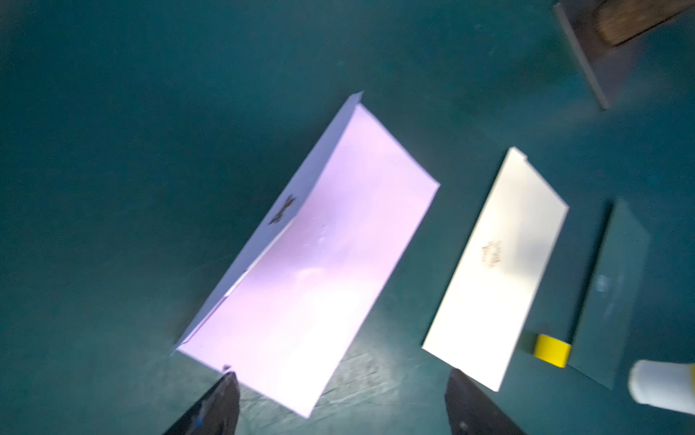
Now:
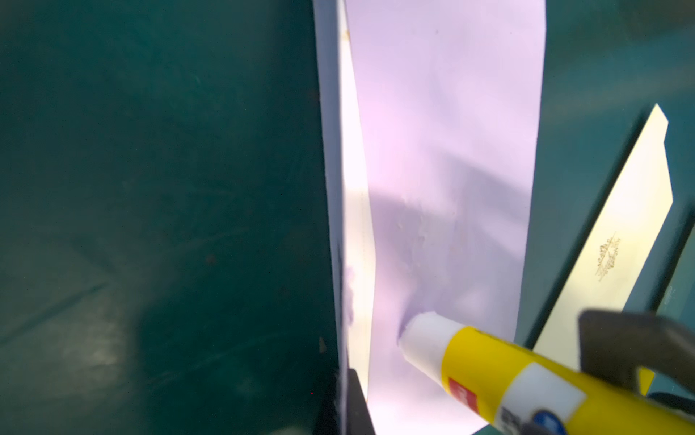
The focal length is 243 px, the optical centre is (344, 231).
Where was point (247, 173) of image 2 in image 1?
[238, 226]
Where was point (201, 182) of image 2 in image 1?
[220, 231]
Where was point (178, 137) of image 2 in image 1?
[211, 216]
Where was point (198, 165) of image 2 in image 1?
[219, 225]
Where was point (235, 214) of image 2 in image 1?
[234, 242]
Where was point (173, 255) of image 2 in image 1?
[211, 261]
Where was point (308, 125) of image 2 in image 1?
[263, 202]
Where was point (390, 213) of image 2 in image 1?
[309, 236]
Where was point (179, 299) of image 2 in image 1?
[213, 279]
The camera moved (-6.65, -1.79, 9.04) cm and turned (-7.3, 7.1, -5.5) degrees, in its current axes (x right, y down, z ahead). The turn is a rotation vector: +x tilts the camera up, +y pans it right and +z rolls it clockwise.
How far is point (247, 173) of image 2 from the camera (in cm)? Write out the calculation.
In image 1: (238, 226)
Lens distortion: small
Corrected for the turn = (238, 226) rotated by (7.3, -7.1, 5.5) degrees = (201, 181)
Parallax in x = 201 − 247 = -46 px
Pixels from centre = 201 − 344 = -143 px
Depth = (focal length × move right − pixels from centre × move ahead) / parallax = (243 × (-6.65) − (-143) × 9.04) / (-46) = (-1615.95 − (-1292.72)) / (-46) = -323.23 / (-46) = 7.0 cm
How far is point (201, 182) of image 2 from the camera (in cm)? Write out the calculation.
In image 1: (220, 231)
Lens distortion: small
Corrected for the turn = (220, 231) rotated by (7.3, -7.1, 5.5) degrees = (180, 184)
Parallax in x = 180 − 201 = -21 px
Pixels from centre = 180 − 344 = -164 px
Depth = (focal length × move right − pixels from centre × move ahead) / parallax = (243 × (-6.65) − (-164) × 9.04) / (-21) = (-1615.95 − (-1482.56)) / (-21) = -133.39 / (-21) = 6.4 cm
